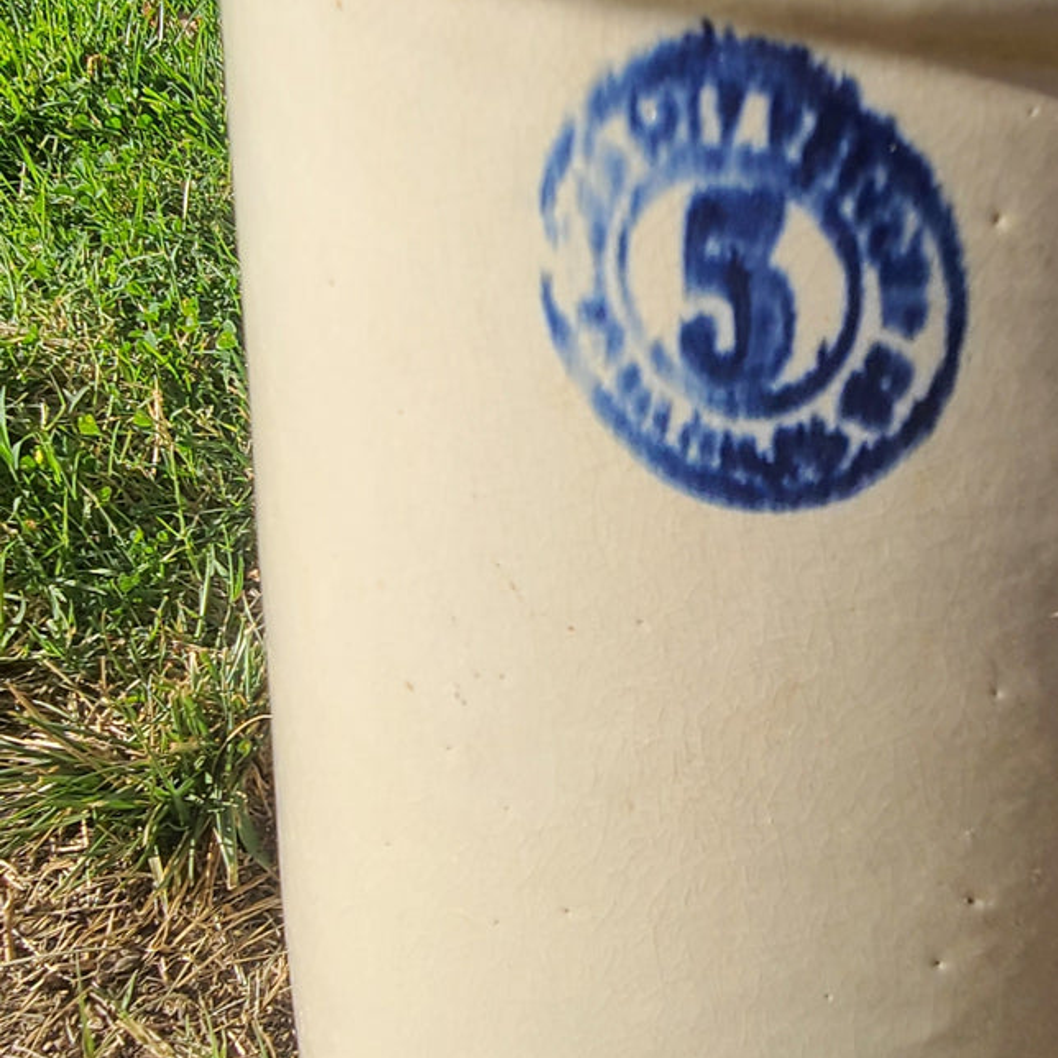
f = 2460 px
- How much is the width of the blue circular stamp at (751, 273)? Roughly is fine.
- About 8 cm.
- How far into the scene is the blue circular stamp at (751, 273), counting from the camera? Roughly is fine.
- 42 cm, roughly.
